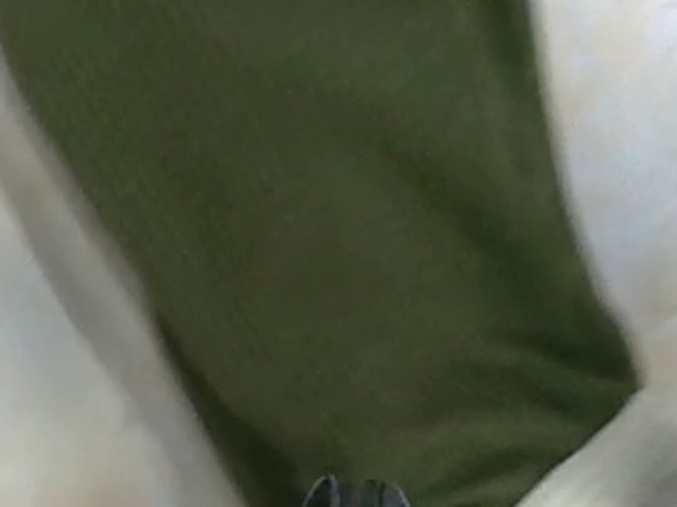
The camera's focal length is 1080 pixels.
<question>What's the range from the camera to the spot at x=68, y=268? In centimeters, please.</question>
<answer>The camera is 16.9 cm from the spot at x=68, y=268.</answer>
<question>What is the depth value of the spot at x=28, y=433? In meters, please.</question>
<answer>0.165 m.</answer>
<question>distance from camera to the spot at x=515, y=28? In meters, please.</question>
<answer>The spot at x=515, y=28 sits about 0.198 m away.</answer>
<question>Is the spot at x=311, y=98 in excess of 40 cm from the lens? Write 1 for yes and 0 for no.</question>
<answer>0</answer>
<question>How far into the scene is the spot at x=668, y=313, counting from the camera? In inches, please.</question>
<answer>It's roughly 8.6 in from the lens.</answer>
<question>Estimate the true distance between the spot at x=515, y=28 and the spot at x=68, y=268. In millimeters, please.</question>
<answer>About 90 mm.</answer>
